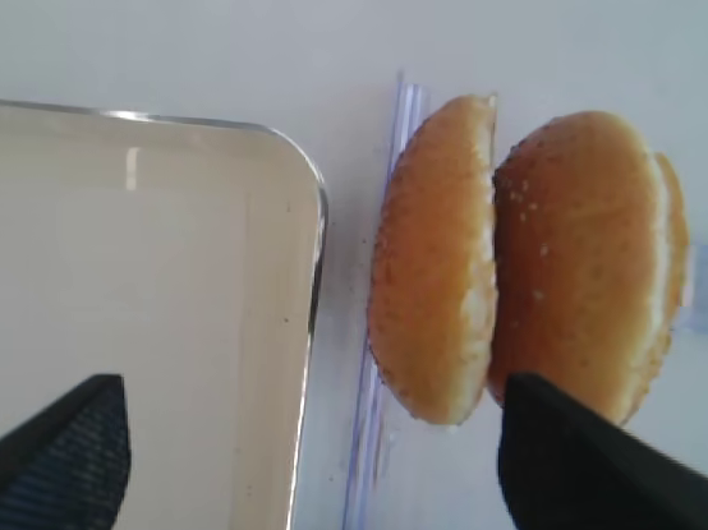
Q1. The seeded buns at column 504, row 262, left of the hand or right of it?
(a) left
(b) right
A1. b

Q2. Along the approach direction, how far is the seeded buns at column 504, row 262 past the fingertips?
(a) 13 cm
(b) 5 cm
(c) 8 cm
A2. b

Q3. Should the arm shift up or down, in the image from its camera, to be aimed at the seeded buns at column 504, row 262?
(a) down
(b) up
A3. b

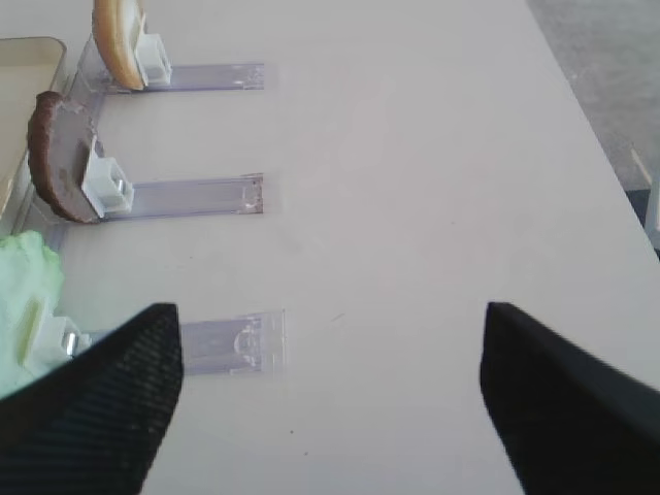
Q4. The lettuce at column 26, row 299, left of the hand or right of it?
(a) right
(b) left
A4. b

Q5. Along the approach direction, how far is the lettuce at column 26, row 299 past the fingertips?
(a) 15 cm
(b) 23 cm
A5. a

